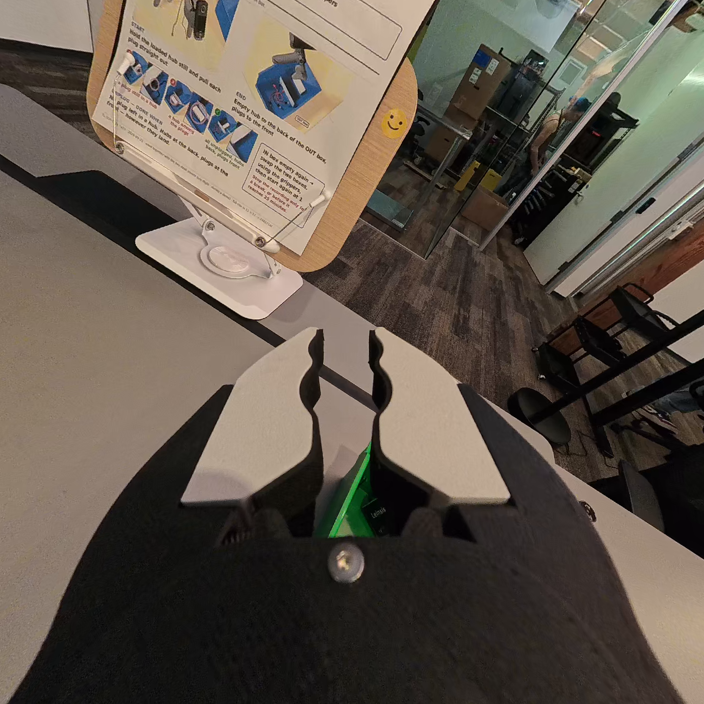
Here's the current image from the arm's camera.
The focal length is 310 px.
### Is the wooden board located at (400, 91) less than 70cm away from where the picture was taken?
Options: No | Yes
Yes

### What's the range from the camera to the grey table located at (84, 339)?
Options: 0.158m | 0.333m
0.333m

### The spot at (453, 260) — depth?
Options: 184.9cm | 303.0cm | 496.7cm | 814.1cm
303.0cm

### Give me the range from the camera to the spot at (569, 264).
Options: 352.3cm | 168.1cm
352.3cm

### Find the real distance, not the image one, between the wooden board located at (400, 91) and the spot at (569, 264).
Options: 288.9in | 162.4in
162.4in

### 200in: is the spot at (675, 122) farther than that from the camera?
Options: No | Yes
No

